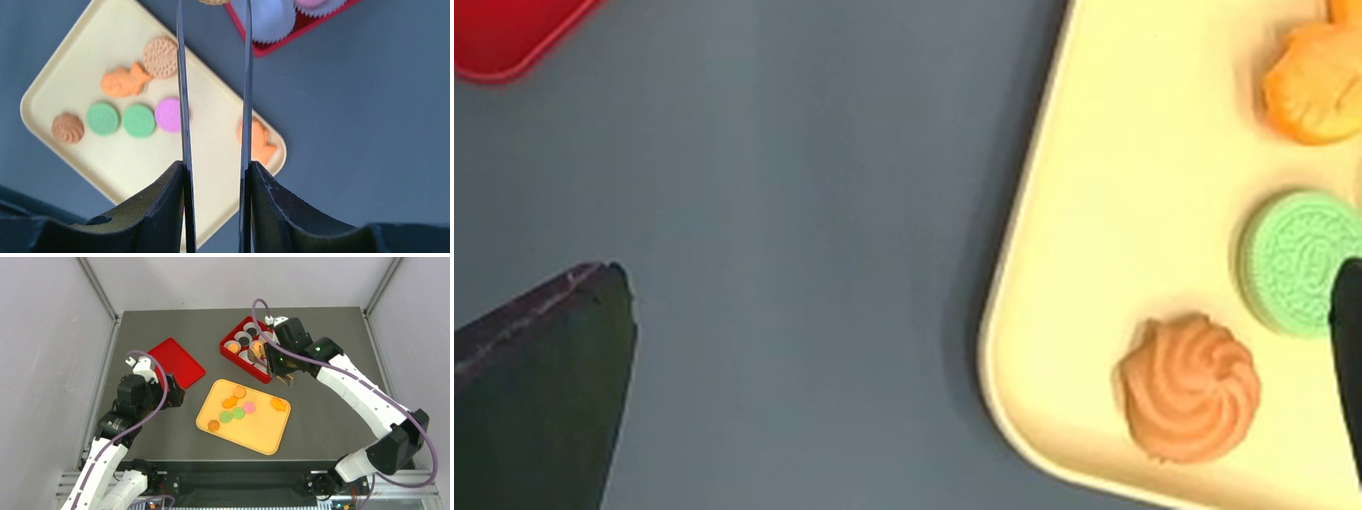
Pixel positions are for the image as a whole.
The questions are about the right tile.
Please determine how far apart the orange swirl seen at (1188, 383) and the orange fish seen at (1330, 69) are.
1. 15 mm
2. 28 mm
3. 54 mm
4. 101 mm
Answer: 4. 101 mm
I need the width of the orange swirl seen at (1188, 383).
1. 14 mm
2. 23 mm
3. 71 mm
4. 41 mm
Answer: 4. 41 mm
